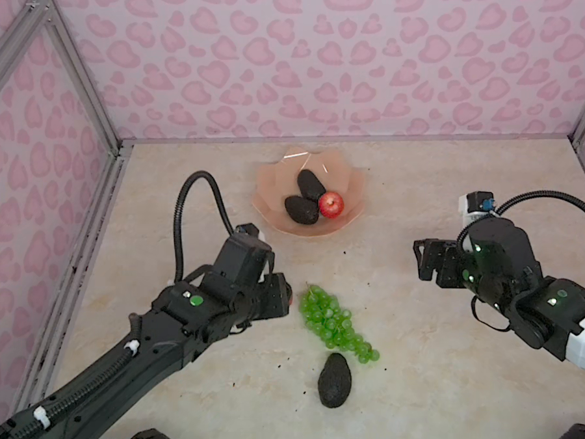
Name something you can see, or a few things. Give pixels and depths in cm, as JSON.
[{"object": "green fake grape bunch", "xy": [319, 309], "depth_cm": 90.7}, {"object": "diagonal aluminium frame bar", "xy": [32, 12], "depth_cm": 90.8}]
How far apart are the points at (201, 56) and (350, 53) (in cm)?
33.1
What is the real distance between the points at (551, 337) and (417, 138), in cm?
75.7
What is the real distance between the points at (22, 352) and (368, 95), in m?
0.899
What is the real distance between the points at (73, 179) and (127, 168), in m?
0.131
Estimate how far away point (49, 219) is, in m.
1.004
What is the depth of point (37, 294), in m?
0.966
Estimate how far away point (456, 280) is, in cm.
72.2
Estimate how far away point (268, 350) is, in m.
0.896
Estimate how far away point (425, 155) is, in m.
1.209
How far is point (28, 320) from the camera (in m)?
0.937
